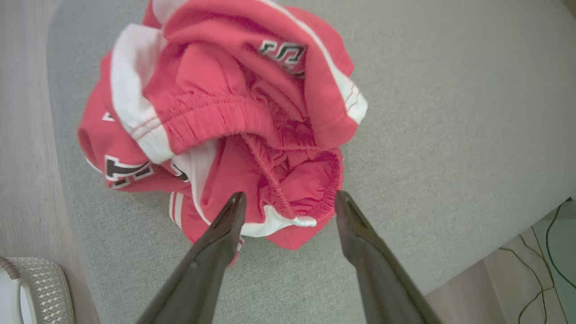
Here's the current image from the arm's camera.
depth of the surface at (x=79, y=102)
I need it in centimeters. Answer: Roughly 24.4 centimeters.
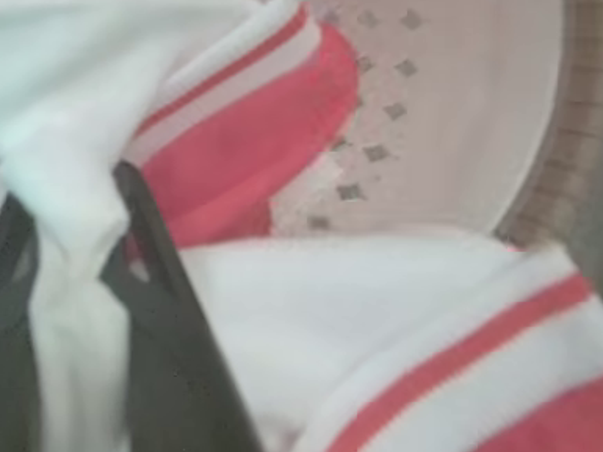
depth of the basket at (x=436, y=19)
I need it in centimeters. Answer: Roughly 21.9 centimeters.
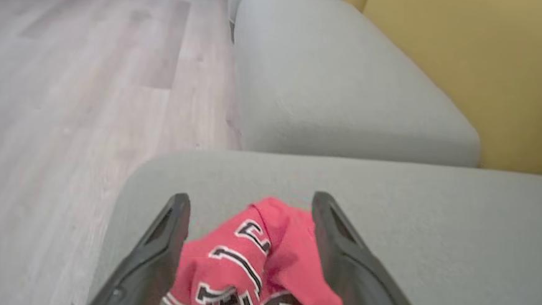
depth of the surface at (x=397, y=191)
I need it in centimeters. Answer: Roughly 53.9 centimeters.
